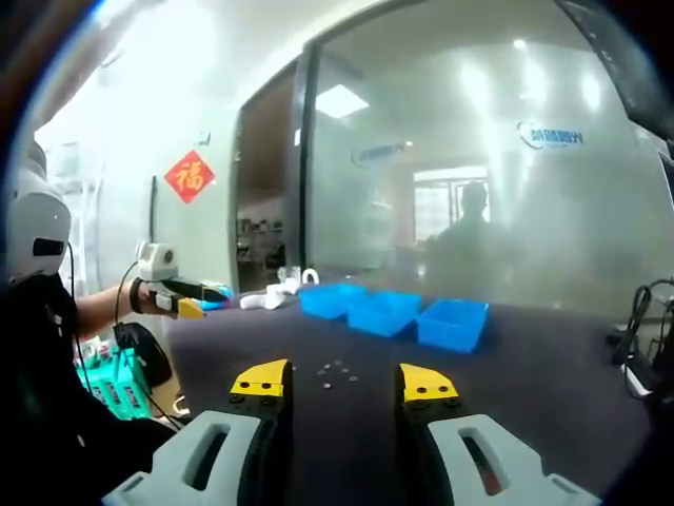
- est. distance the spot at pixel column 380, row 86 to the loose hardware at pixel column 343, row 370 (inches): 38.9
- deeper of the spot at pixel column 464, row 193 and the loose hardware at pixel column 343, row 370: spot at pixel column 464, row 193
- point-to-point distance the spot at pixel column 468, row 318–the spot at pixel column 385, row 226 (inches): 18.0
